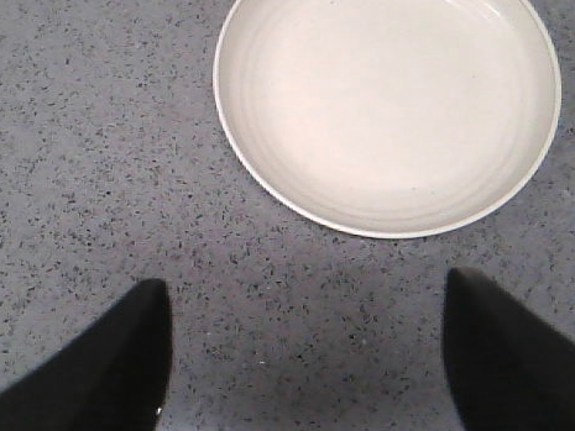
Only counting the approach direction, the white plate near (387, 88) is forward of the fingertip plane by 0.255 m.
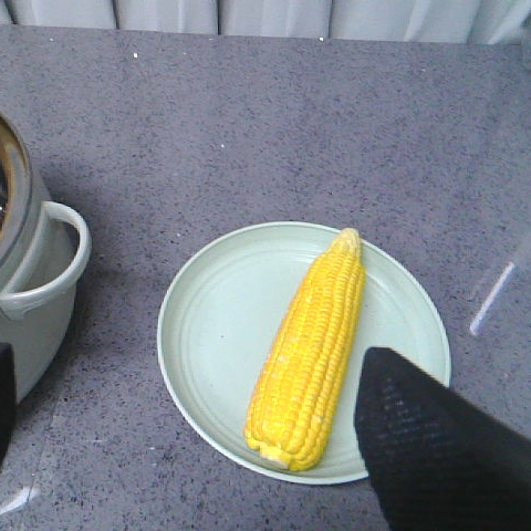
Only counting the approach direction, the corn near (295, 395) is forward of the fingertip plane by 0.174 m.
